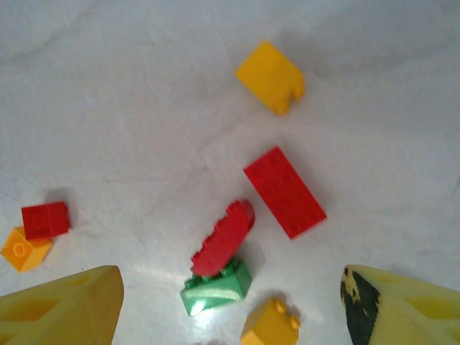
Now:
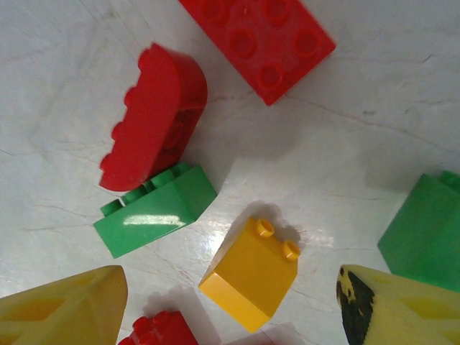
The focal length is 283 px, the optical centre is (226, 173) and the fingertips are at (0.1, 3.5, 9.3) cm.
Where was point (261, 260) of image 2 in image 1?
[277, 327]
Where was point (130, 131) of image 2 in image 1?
[215, 243]
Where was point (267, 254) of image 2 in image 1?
[281, 323]
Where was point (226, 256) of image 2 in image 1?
[258, 322]
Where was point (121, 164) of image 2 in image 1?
[205, 260]
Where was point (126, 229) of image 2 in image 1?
[201, 298]
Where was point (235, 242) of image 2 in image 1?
[263, 314]
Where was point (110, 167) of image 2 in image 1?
[198, 261]
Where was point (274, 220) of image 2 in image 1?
[286, 302]
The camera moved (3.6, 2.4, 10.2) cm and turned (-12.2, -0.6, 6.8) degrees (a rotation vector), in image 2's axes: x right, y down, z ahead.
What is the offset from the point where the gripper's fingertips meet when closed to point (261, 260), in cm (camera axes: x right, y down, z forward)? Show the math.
Same point in image 1: (277, 327)
Lens distortion: small
With the camera's turn undone = (277, 327) rotated by (12.2, 0.6, -6.8) degrees = (289, 250)
Disparity in x = 289 - 261 = 28 px
Pixels from centre = 289 - 226 = 63 px
Depth = (focal length * move right - pixels from centre * move ahead) / disparity = (283 * 3.6 - 63 * 10.2) / 28 = (1018.8 - 642.6) / 28 = 376.2 / 28 = 13.4 cm
Right of the camera = (x - centre x) * depth / focal length = (261 - 226) * 13.4 / 283 = 1.7 cm
Down from the camera = (y - centre y) * depth / focal length = (260 - 173) * 13.4 / 283 = 4.1 cm
From the fingertips = (right, down, depth) - fingertips = (1.7, 4.1, 13.4) - (0.1, 3.5, 9.3) = (1.6, 0.6, 4.1) cm
If I closed now, would that point be between the fingertips? no
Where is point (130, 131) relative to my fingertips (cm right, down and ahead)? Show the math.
Same point in image 1: (215, 243)
Lens distortion: small
With the camera's turn undone = (215, 243) rotated by (12.2, 0.6, -6.8) degrees = (223, 182)
Disparity in x = 223 - 130 = 93 px
Pixels from centre = 223 - 226 = -3 px
Depth = (focal length * move right - pixels from centre * move ahead) / disparity = (283 * 3.6 - (-3) * 10.2) / 93 = (1018.8 - (-30.6)) / 93 = 1049.4 / 93 = 11.3 cm
Right of the camera = (x - centre x) * depth / focal length = (130 - 226) * 11.3 / 283 = -3.8 cm
Down from the camera = (y - centre y) * depth / focal length = (131 - 173) * 11.3 / 283 = -1.7 cm
From the fingertips = (right, down, depth) - fingertips = (-3.8, -1.7, 11.3) - (0.1, 3.5, 9.3) = (-3.9, -5.2, 2.0) cm
If I closed now, would that point be between the fingertips? no
